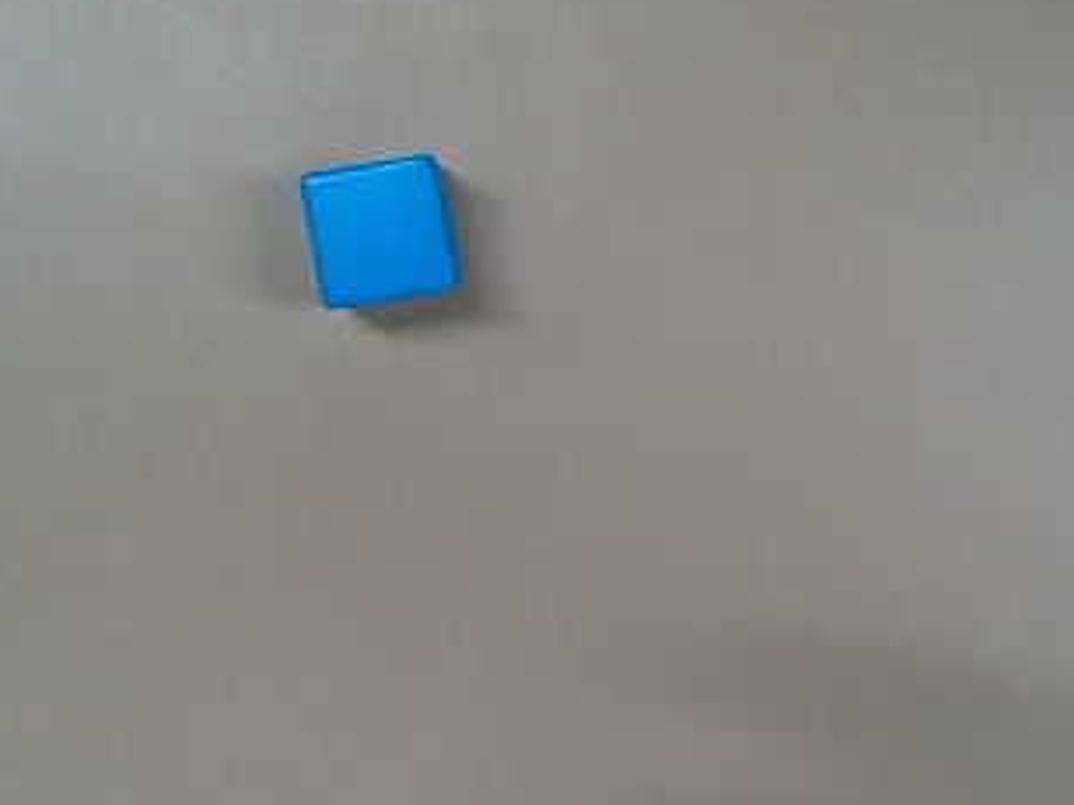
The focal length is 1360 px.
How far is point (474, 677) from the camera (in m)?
0.566
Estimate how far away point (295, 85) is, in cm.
53.0
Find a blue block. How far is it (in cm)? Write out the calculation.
Pixel: (383, 232)
Edge pixels: (313, 243), (451, 220)
Apparent size = √((451 − 313)² + (243 − 220)²) = 140 px
True size ≈ 5.1 cm
Distance = focal length × true size ÷ apparent size = 1360 × 5.1 ÷ 140 = 49.5 cm
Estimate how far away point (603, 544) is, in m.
0.560
